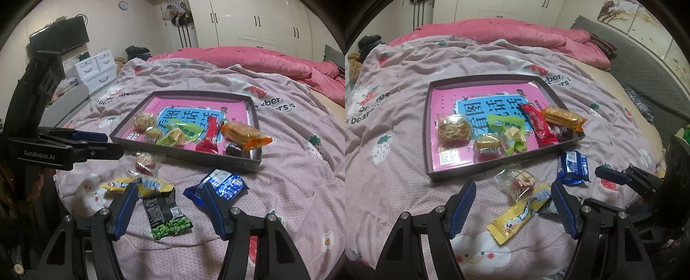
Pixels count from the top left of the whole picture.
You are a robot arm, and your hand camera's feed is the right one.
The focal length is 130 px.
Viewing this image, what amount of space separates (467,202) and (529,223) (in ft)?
0.384

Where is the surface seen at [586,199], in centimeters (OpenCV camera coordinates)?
(8.0, 5.9, 12.6)

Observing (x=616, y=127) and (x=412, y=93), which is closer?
(x=412, y=93)

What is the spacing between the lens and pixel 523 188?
0.162m

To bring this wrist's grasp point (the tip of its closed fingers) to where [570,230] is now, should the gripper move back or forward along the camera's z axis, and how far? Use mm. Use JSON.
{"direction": "back", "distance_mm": 64}

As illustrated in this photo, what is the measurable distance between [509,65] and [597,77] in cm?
68.3

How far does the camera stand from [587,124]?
12.38 inches

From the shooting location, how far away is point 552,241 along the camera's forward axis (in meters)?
0.160

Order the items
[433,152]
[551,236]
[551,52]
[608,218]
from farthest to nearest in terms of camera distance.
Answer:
1. [551,52]
2. [433,152]
3. [551,236]
4. [608,218]

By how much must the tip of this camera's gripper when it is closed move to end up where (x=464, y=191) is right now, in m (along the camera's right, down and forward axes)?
(-0.039, 0.000, -0.036)

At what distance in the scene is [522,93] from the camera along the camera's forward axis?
1.066 feet

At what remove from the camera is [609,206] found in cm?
10.7

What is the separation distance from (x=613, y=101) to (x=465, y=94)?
0.585m

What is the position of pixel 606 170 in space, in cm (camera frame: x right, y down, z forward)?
(13.2, 3.2, 15.7)

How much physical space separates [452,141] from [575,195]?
0.229 meters

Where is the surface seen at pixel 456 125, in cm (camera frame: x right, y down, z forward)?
(-9.2, -3.4, 19.4)

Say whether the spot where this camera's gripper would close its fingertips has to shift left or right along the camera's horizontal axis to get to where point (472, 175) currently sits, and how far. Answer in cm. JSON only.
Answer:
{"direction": "left", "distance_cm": 6.2}

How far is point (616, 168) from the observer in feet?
0.801

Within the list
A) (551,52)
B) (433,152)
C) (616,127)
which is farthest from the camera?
(551,52)

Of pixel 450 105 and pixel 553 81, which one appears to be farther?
pixel 553 81

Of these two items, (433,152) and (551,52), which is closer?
(433,152)

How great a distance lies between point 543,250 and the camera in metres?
0.151

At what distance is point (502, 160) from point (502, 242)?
0.364 ft

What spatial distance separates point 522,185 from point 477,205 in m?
0.069

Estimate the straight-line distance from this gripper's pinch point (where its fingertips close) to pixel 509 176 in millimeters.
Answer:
44

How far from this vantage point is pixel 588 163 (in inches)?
10.03

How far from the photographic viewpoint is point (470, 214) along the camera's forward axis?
15.7 cm
